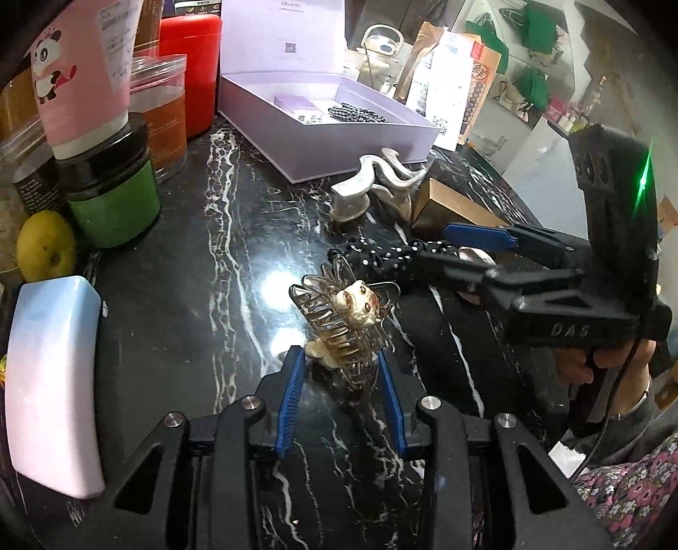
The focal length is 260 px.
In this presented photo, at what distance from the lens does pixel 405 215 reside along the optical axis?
216 millimetres

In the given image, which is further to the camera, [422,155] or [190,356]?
[422,155]

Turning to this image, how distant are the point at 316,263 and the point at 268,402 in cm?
11.0

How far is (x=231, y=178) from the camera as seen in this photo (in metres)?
0.204

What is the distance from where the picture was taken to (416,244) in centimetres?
17.9

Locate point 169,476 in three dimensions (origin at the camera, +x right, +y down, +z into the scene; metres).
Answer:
(-0.043, 0.048, 0.042)

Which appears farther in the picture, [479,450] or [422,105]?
[422,105]

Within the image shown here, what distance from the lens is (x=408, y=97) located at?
1.117 ft

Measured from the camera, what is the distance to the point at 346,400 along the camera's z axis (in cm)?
13.0

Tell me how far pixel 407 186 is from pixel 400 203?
1.8cm

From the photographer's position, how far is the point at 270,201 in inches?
7.83

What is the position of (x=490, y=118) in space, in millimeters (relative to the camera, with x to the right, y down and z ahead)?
(1400, -1539, 1705)

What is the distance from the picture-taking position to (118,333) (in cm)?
11.0

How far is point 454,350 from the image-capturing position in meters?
0.165

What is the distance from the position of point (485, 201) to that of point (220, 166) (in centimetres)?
34.4

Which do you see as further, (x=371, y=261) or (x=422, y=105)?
(x=422, y=105)

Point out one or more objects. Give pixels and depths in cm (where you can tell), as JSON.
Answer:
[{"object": "red canister", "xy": [191, 72]}, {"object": "pastel case", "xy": [51, 381]}, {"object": "lilac box", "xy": [360, 140], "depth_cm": 22.2}, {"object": "black marble counter", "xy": [178, 262], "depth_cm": 14.6}]

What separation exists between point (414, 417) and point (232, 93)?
0.356m
